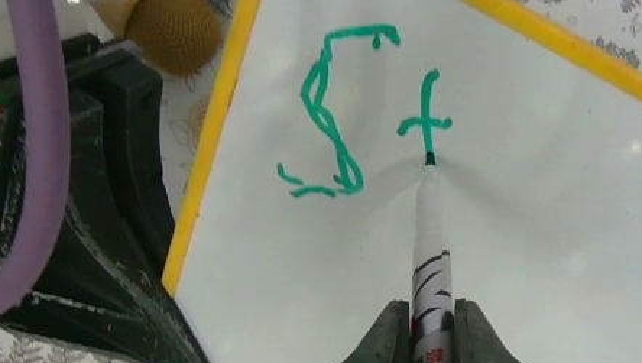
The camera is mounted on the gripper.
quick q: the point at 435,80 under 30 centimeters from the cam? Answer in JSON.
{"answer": true}

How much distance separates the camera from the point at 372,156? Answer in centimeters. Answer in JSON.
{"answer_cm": 19.2}

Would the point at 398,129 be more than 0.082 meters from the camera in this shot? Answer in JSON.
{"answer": true}

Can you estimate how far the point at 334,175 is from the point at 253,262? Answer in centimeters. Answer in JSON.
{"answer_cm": 5.0}

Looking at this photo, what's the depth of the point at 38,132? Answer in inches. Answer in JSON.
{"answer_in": 5.2}

